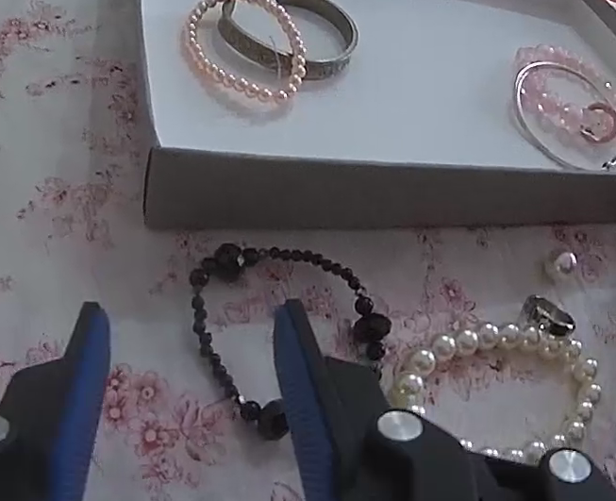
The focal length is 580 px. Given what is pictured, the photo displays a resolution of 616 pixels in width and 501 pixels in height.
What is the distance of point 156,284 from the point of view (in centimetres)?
16.6

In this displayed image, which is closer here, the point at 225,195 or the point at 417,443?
the point at 417,443

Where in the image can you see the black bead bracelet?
(272, 317)

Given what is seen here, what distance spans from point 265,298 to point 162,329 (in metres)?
0.033

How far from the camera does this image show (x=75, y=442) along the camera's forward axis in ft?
0.258

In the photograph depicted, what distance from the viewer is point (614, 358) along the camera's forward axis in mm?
202

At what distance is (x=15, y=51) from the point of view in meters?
0.207

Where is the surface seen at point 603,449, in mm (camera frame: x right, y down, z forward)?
(105, 71, 176)

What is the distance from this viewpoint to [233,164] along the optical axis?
0.158 m

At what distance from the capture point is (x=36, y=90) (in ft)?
0.648

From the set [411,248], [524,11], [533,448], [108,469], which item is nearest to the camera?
[108,469]

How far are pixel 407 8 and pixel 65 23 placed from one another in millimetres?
191

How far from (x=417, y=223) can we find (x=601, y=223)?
10.7 cm

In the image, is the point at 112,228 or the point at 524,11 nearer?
the point at 112,228

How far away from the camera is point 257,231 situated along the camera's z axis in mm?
188

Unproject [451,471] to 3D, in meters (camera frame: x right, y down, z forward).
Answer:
(0.020, 0.030, 0.074)

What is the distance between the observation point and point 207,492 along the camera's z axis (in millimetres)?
136

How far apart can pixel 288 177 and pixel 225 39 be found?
10.6cm
